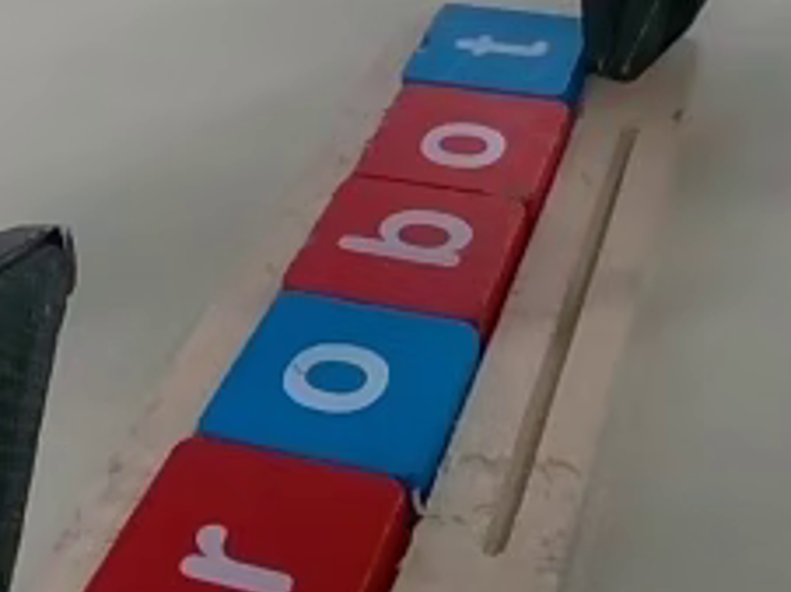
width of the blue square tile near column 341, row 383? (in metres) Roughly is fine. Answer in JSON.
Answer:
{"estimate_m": 0.03}
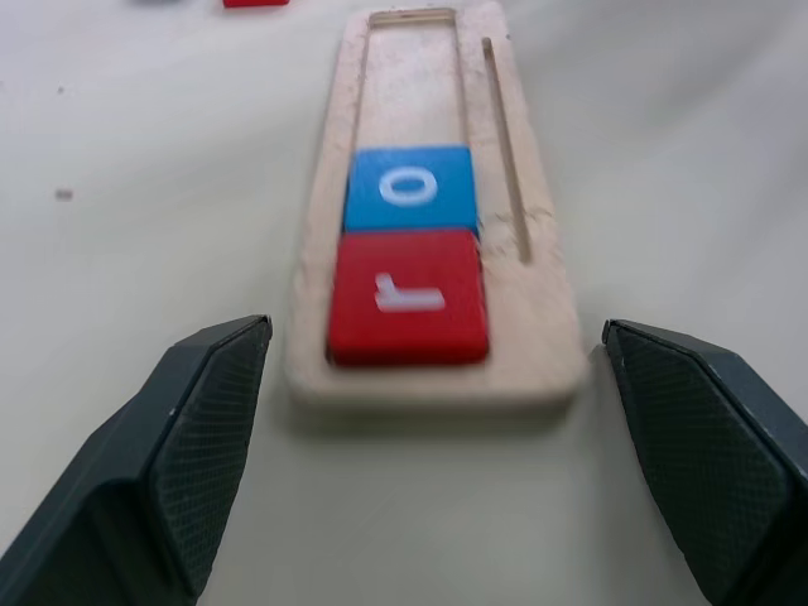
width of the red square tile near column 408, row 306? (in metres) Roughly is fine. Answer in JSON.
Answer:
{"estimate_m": 0.03}
